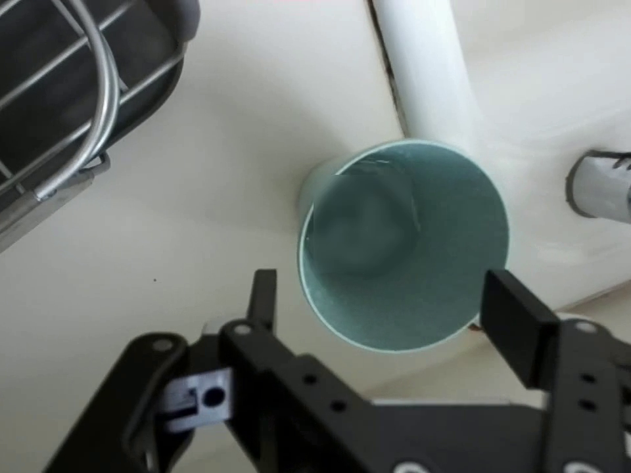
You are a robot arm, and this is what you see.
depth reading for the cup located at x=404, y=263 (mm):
285
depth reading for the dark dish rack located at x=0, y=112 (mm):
235
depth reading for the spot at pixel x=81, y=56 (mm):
233
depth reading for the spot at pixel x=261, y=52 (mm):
287
